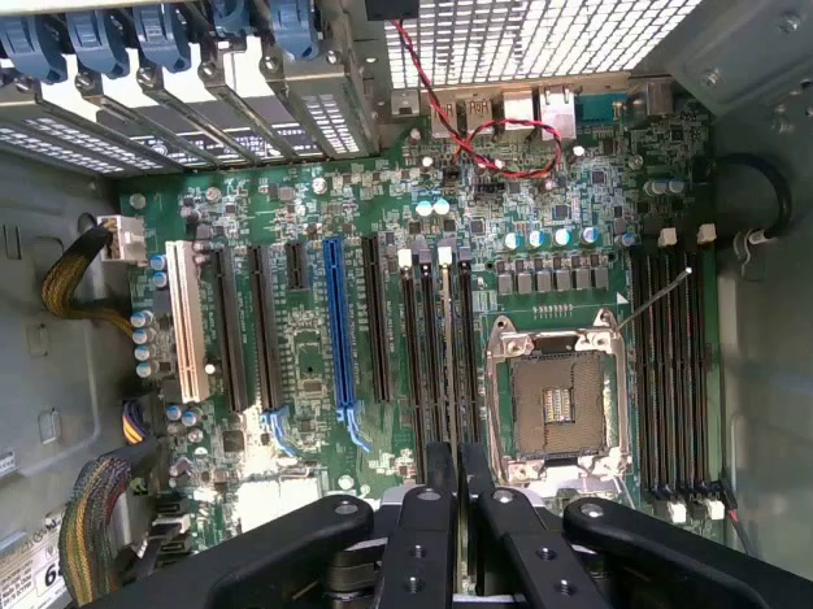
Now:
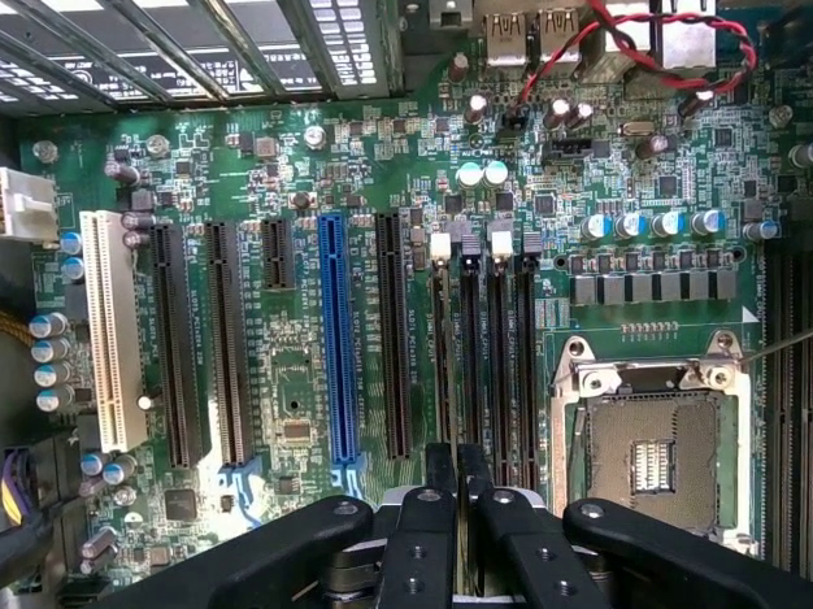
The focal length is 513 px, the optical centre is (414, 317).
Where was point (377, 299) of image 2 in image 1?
[364, 294]
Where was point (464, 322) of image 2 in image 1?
[424, 309]
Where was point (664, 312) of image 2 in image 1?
[562, 298]
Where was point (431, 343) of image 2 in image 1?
[403, 323]
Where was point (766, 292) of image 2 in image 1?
[632, 282]
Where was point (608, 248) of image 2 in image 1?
[522, 255]
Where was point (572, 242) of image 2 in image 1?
[497, 251]
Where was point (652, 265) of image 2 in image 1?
[553, 266]
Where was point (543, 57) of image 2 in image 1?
[468, 131]
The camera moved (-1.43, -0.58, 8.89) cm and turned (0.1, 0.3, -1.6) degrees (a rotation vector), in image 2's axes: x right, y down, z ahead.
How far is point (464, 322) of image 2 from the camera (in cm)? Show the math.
In image 1: (424, 309)
Lens distortion: small
With the camera's turn undone = (424, 309) rotated by (-0.1, -0.3, 1.6) degrees = (422, 310)
Shift in x = 422 - 464 = -42 px
Pixels from centre = 422 - 414 = 8 px
Depth = (focal length * move right - pixels from centre * move ahead) / shift = (513 * (-1.43) - 8 * 8.89) / (-42) = (-733.59 - 71.12) / (-42) = -804.71 / (-42) = 19.2 cm
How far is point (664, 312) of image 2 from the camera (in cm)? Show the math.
In image 1: (562, 298)
Lens distortion: small
With the camera's turn undone = (562, 298) rotated by (-0.1, -0.3, 1.6) degrees = (560, 303)
Shift in x = 560 - 664 = -104 px
Pixels from centre = 560 - 414 = 146 px
Depth = (focal length * move right - pixels from centre * move ahead) / shift = (513 * (-1.43) - 146 * 8.89) / (-104) = (-733.59 - 1297.94) / (-104) = -2031.53 / (-104) = 19.5 cm
